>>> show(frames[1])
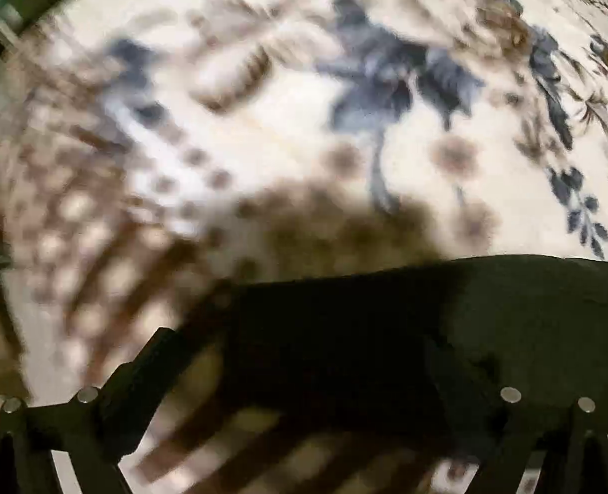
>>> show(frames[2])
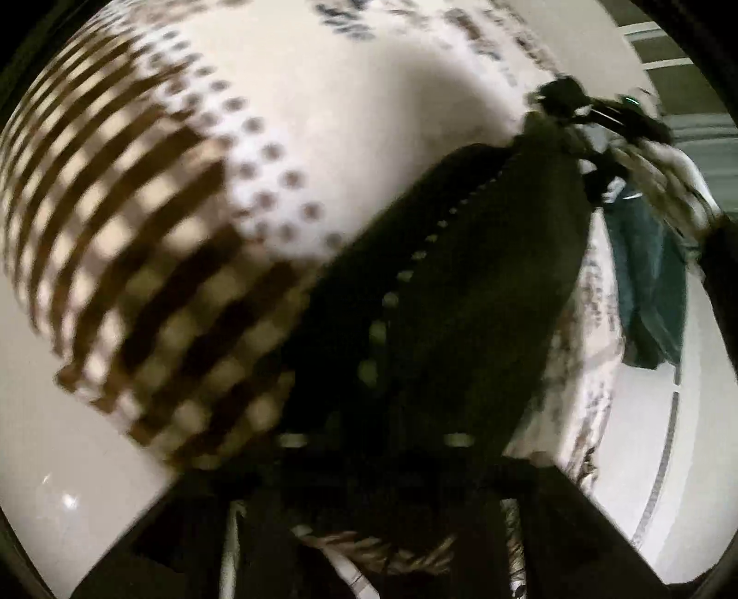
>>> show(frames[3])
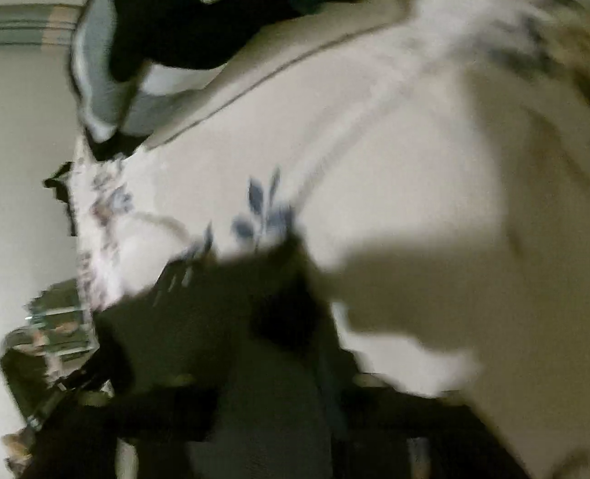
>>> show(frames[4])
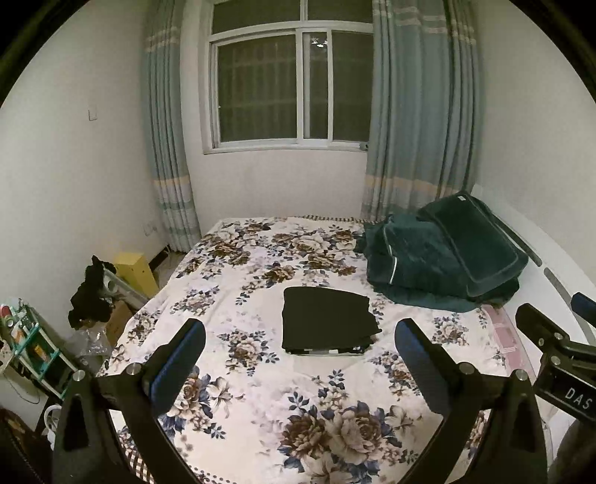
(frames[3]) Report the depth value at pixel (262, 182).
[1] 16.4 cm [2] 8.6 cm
1
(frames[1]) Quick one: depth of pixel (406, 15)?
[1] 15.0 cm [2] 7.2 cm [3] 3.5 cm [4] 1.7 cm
1
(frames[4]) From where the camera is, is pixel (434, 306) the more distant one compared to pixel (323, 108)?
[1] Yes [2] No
2
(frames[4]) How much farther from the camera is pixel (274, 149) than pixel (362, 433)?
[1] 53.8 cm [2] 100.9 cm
2
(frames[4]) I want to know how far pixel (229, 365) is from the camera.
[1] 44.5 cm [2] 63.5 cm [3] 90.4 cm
2
